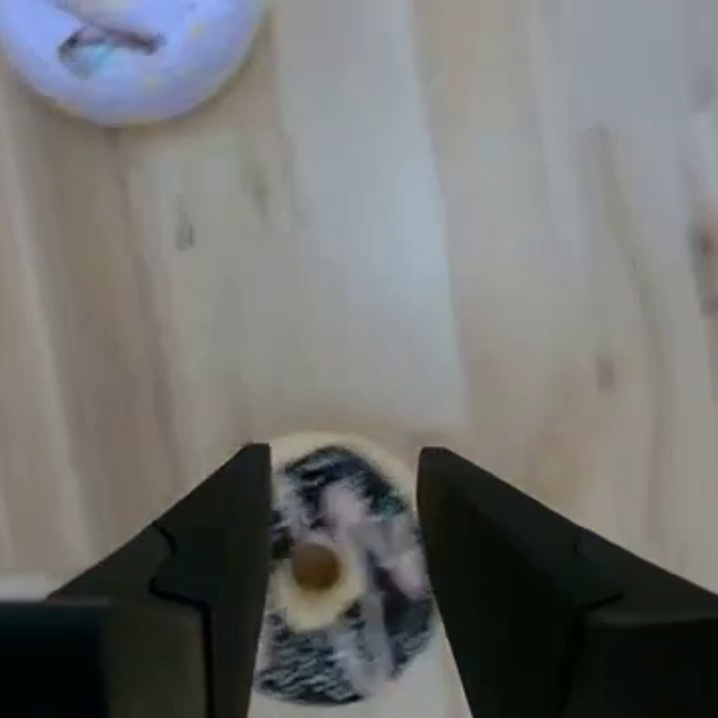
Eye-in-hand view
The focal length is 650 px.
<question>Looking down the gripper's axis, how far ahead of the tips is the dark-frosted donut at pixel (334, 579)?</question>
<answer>roughly 0.059 meters</answer>
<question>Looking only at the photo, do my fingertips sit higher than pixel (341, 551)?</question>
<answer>yes</answer>
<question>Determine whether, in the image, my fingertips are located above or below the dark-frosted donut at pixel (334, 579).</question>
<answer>above</answer>
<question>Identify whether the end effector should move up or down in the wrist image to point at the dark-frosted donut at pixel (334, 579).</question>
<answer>down</answer>
